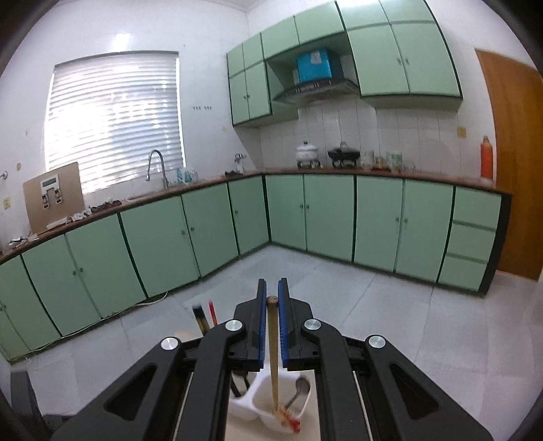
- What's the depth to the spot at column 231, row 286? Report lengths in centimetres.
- 154.5 centimetres
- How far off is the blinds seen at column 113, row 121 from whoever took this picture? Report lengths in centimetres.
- 125.8 centimetres
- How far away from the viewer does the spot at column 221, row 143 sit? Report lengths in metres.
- 2.148 metres
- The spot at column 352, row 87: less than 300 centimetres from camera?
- Yep
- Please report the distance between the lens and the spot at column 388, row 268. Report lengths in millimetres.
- 1382 millimetres
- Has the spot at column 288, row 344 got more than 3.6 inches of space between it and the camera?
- Nope
